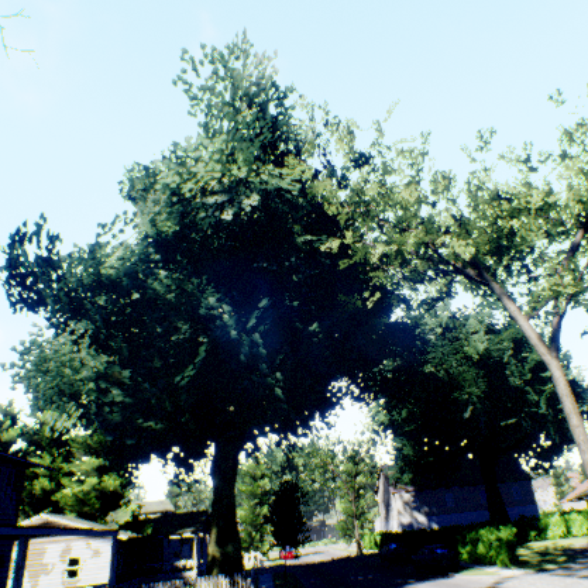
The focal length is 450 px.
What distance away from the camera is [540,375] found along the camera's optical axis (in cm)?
4551

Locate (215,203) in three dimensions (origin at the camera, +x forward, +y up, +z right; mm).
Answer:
(23511, 4479, -3899)

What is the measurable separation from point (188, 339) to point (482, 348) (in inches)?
1281

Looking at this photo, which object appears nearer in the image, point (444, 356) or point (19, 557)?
point (19, 557)

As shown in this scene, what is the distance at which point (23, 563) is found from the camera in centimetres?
1441

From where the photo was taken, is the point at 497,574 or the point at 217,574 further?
the point at 217,574

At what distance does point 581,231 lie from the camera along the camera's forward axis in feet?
65.9

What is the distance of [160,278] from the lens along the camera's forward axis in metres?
22.9

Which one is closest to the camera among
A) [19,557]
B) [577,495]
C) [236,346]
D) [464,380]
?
[19,557]

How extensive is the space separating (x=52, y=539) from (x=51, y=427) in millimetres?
21728

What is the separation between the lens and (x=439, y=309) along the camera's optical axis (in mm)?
47313

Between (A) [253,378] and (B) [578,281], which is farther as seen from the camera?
(A) [253,378]

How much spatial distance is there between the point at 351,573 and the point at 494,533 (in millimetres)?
12246

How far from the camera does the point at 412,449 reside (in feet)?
177

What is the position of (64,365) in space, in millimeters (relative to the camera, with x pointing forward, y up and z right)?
(31079, -4915, -15229)

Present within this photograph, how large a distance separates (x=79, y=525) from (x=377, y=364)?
2694 centimetres

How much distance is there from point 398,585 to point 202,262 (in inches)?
845

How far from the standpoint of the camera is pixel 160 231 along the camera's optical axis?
23393 millimetres

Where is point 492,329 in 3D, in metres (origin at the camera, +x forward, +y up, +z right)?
(50.02, -4.12, 22.88)

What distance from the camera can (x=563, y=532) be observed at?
143ft

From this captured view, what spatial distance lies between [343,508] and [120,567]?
46.2 meters

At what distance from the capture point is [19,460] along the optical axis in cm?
2216

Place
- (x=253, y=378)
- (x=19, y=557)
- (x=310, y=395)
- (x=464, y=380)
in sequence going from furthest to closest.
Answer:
(x=464, y=380) > (x=310, y=395) > (x=253, y=378) > (x=19, y=557)
